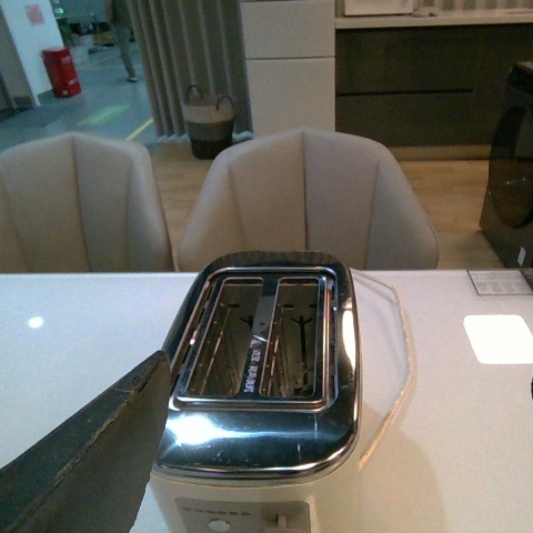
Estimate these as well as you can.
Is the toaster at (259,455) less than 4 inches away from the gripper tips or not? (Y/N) N.
